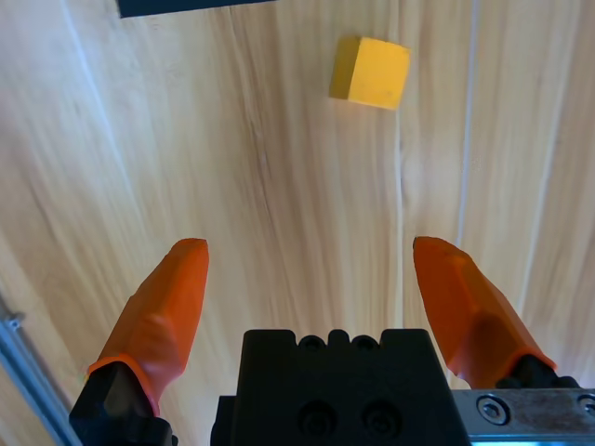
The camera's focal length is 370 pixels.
> Can the hand, opened 2cm, get around the yellow cube at column 370, row 73?
No
> Range to the yellow cube at column 370, row 73? Give it in cm. Number only.
24.0
